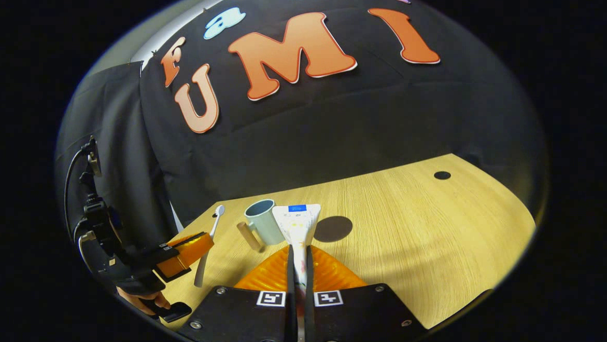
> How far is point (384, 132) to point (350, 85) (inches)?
6.6in.
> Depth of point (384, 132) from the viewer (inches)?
16.0in.
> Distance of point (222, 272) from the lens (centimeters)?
24.3cm.
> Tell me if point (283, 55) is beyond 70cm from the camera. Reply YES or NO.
NO.
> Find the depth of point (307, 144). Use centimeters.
48.3cm.
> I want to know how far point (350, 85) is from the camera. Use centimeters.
35.8cm.
